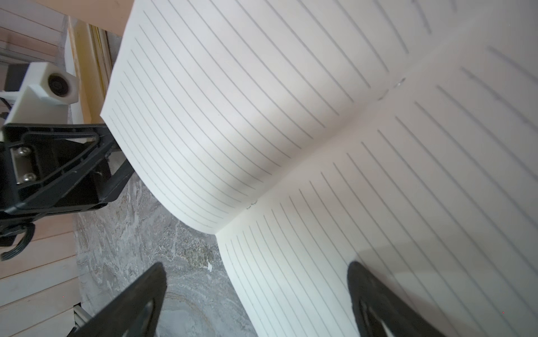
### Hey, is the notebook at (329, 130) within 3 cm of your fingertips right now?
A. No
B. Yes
A.

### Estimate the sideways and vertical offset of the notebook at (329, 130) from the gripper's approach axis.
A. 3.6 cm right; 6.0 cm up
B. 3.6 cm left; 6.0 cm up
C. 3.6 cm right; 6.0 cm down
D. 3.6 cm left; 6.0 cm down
A.

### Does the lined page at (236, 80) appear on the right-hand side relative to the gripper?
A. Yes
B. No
B.

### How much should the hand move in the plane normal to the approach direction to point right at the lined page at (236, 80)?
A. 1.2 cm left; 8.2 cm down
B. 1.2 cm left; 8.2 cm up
B.

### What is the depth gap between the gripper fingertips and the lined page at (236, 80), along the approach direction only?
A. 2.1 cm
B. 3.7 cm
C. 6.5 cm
B.

